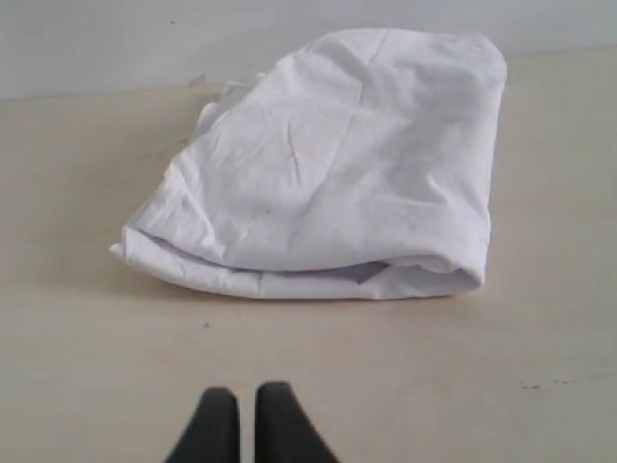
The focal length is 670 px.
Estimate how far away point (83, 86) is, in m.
0.728
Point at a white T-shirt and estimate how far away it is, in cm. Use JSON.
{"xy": [332, 175], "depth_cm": 43.3}
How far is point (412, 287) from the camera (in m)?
0.379
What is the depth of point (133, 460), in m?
0.328
